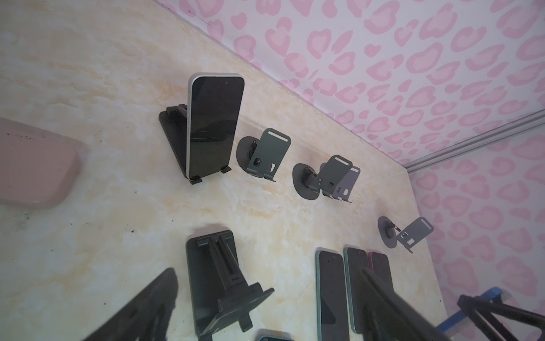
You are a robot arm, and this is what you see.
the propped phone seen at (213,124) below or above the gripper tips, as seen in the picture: above
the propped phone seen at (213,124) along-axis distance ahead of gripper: 18.5 centimetres
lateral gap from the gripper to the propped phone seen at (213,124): 6.3 centimetres to the left
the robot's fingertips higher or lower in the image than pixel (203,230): lower
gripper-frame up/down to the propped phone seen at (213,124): 2.7 centimetres up
